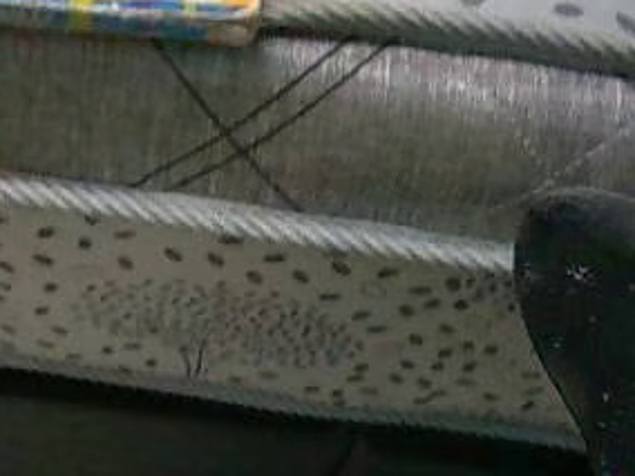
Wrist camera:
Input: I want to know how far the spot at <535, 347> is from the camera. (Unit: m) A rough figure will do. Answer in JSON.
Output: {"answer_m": 0.10}
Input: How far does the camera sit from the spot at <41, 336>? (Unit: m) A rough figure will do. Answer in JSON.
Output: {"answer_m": 0.36}
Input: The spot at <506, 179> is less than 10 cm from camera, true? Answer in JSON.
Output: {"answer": false}
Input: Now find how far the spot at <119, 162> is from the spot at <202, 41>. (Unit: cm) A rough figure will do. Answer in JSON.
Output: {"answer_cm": 5}
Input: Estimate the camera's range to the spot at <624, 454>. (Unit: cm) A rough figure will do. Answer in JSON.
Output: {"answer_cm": 9}
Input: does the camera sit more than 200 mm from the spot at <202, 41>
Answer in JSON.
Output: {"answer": true}
